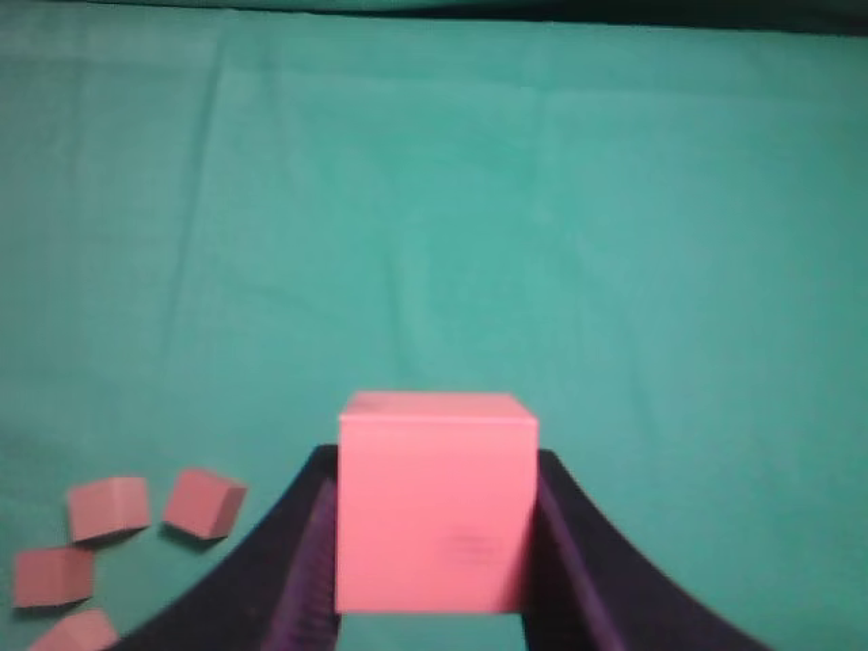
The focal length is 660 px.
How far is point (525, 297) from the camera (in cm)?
40.4
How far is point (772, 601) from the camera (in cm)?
34.7
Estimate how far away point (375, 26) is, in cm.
47.0
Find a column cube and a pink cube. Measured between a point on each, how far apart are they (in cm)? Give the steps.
Column cube: at (83, 631), depth ≈ 37.3 cm
Pink cube: at (436, 467), depth ≈ 10.0 cm
Gap across the image ≈ 25.3 cm
Depth gap = 37.3 - 10.0 = 27.3 cm
Distance = √(gap across the image² + depth gap²) = √(25.3² + 27.3²) = 37.2 cm
